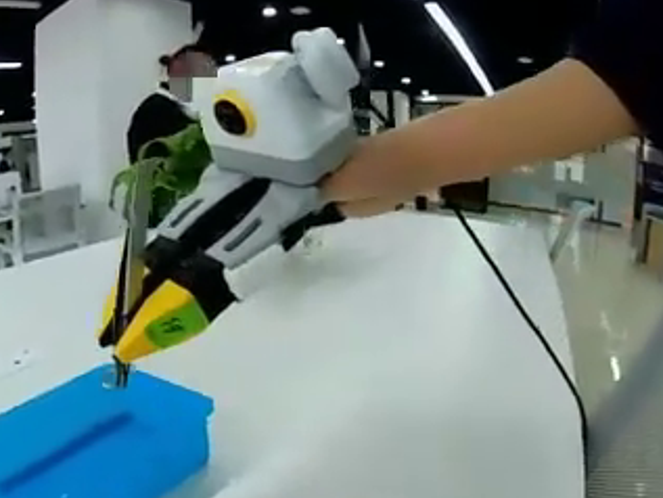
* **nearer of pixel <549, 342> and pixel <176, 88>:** Pixel <549, 342>.
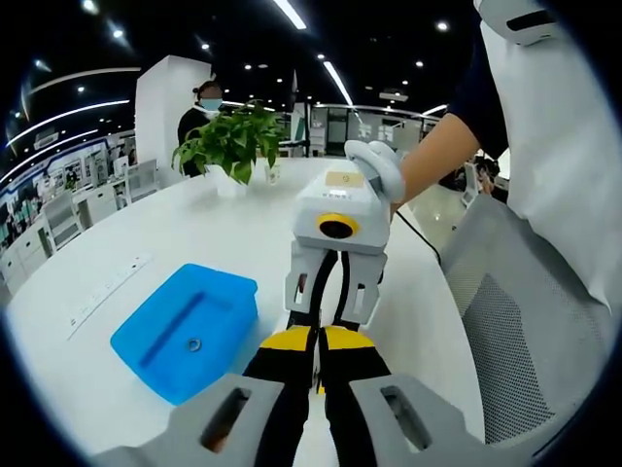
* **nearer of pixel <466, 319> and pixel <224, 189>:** Pixel <466, 319>.
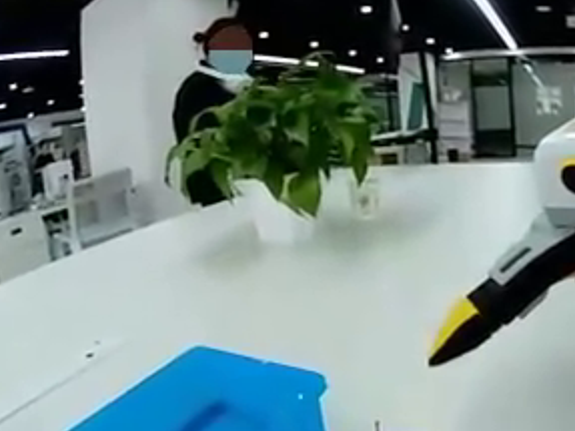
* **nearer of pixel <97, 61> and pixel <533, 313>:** Pixel <533, 313>.
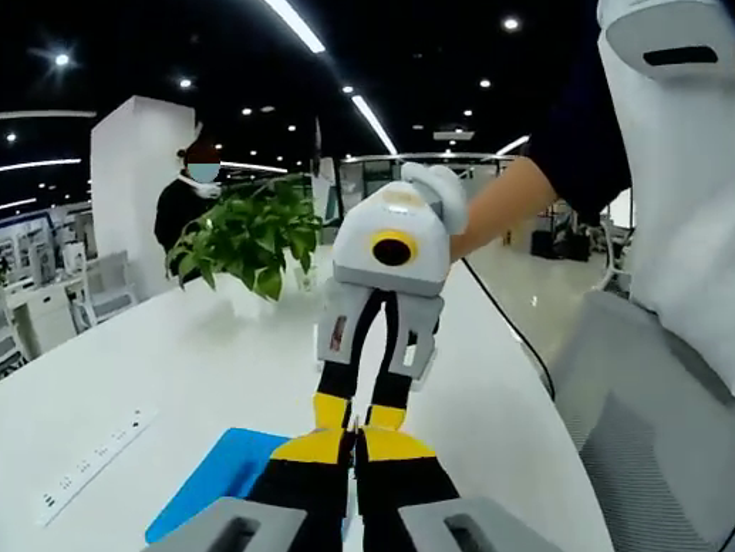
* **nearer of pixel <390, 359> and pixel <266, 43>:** Pixel <390, 359>.
